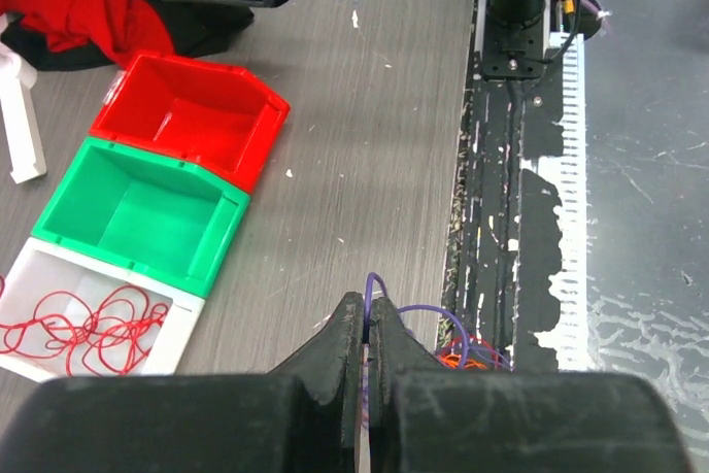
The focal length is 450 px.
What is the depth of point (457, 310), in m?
0.453
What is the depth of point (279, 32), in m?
0.592
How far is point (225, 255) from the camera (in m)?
0.473
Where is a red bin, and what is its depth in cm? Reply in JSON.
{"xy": [193, 110], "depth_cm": 56.5}
